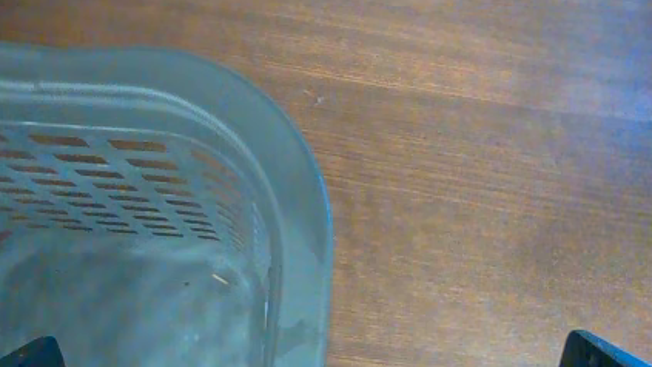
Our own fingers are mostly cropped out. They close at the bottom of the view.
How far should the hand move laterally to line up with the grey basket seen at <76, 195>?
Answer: 14.9 cm left
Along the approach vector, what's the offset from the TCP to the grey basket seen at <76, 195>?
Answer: 20.5 cm
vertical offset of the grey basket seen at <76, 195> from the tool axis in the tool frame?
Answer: 6.9 cm down
